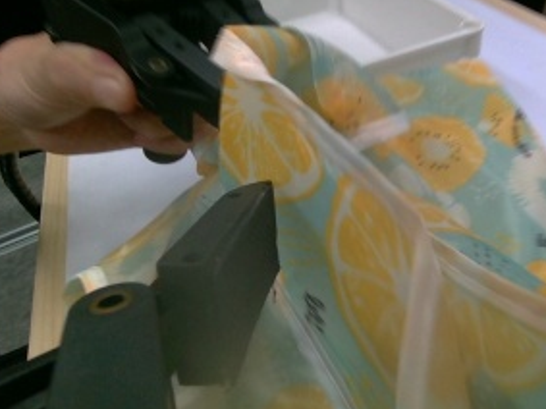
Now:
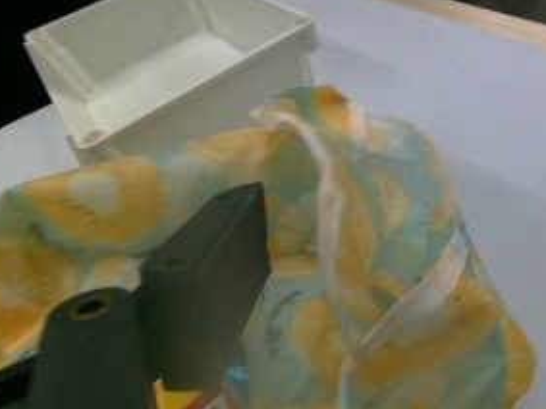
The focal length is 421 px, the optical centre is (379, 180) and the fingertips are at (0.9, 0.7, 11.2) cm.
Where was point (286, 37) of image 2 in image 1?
[455, 38]
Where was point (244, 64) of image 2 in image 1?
[401, 58]
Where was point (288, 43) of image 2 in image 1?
[453, 44]
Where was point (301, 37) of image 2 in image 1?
[468, 42]
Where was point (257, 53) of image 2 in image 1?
[421, 48]
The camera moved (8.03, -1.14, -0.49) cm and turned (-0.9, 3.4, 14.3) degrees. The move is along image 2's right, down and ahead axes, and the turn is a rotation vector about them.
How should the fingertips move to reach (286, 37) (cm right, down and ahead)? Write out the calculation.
In image 1: (455, 38)
Lens distortion: small
With the camera's turn undone = (455, 38) rotated by (0.9, -3.4, -14.3) degrees = (392, 20)
Parallax in x = 392 − 286 = 106 px
Pixels from centre = 392 − 379 = 13 px
Depth = (focal length × move right − pixels from centre × move ahead) / parallax = (421 × 8.03 − 13 × (-0.49)) / 106 = (3380.63 − (-6.37)) / 106 = 3387 / 106 = 32.0 cm
Right of the camera = (x − centre x) × depth / focal length = (286 − 379) × 32.0 / 421 = -7.1 cm
Down from the camera = (y − centre y) × depth / focal length = (37 − 180) × 32.0 / 421 = -10.9 cm
Offset = (right, down, depth) − fingertips = (-7.1, -10.9, 32.0) − (0.9, 0.7, 11.2) = (-8.0, -11.6, 20.8) cm
Would the fingertips close on that exact spot? no
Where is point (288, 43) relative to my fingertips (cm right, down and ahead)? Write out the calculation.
In image 1: (453, 44)
Lens distortion: small
With the camera's turn undone = (453, 44) rotated by (0.9, -3.4, -14.3) degrees = (392, 27)
Parallax in x = 392 − 288 = 104 px
Pixels from centre = 392 − 379 = 13 px
Depth = (focal length × move right − pixels from centre × move ahead) / parallax = (421 × 8.03 − 13 × (-0.49)) / 104 = (3380.63 − (-6.37)) / 104 = 3387 / 104 = 32.6 cm
Right of the camera = (x − centre x) × depth / focal length = (288 − 379) × 32.6 / 421 = -7.0 cm
Down from the camera = (y − centre y) × depth / focal length = (43 − 180) × 32.6 / 421 = -10.6 cm
Offset = (right, down, depth) − fingertips = (-7.0, -10.6, 32.6) − (0.9, 0.7, 11.2) = (-7.9, -11.3, 21.4) cm
Would the fingertips close on that exact spot? no
